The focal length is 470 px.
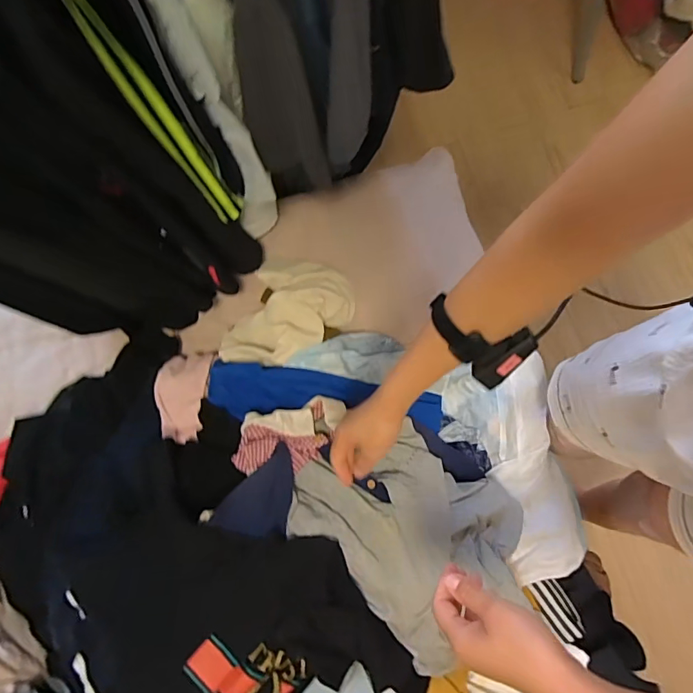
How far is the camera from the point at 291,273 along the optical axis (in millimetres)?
828

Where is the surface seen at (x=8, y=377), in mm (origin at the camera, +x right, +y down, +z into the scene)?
(-626, 58, 864)

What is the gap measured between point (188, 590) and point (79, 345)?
0.477 m

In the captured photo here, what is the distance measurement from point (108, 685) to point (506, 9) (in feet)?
6.876

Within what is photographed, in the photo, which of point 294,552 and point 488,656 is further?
point 294,552

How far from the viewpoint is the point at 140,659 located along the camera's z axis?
1.966 ft

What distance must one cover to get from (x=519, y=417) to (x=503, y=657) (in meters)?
0.491

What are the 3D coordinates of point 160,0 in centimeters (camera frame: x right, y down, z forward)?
(-15.9, -29.7, 40.1)

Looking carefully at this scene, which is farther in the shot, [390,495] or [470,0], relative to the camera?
[470,0]

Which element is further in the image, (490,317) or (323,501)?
(323,501)

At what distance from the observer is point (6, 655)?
703mm

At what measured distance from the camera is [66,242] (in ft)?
1.797

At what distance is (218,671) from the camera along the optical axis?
1.903 ft

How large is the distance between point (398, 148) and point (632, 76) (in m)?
0.778

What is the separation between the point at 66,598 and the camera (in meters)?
0.650

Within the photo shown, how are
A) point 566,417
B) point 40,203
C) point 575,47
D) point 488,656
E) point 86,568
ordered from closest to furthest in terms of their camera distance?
point 488,656, point 40,203, point 86,568, point 566,417, point 575,47

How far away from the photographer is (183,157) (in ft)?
1.816

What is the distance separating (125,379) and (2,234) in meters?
0.355

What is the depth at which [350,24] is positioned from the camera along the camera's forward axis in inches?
19.69

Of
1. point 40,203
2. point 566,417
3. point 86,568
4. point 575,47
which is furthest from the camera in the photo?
point 575,47

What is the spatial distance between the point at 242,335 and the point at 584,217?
2.048 feet

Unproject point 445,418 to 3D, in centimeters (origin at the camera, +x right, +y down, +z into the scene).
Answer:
(17.0, 12.4, 80.4)

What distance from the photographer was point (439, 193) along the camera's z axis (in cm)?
88.0
